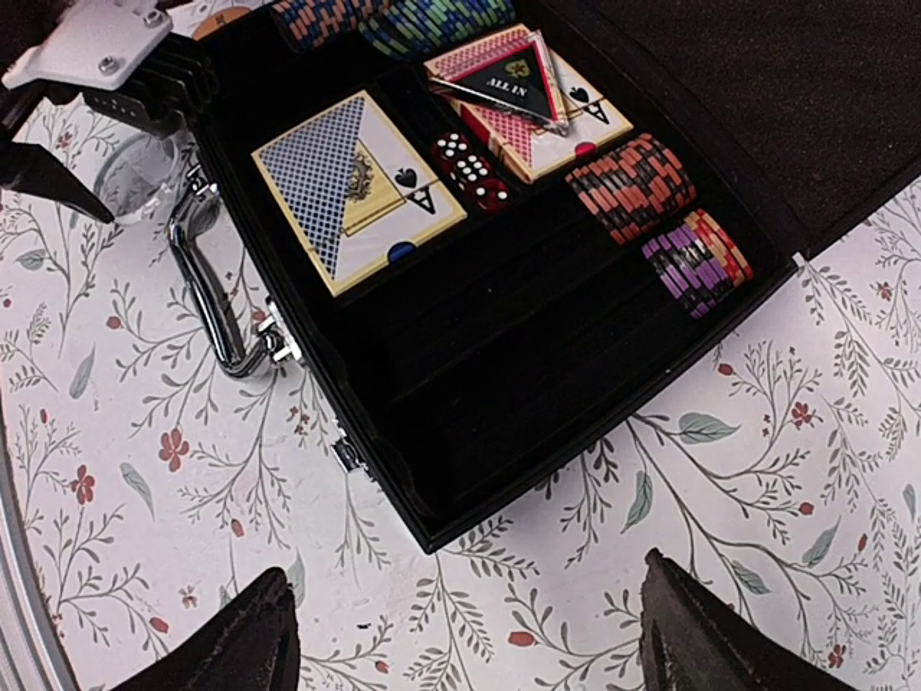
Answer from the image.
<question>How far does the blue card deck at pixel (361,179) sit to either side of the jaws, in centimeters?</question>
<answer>Around 4.5 cm to the left.</answer>
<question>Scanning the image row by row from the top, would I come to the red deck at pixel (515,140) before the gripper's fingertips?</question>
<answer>Yes.</answer>
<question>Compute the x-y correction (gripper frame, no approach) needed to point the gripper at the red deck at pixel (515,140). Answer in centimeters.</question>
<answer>The gripper should go 2.4 cm to the right and 8.1 cm up.</answer>
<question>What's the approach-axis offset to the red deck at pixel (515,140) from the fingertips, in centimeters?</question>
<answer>16.6 cm or so.</answer>
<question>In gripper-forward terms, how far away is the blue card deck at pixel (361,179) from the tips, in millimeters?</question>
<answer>152 mm in the pointing direction.</answer>
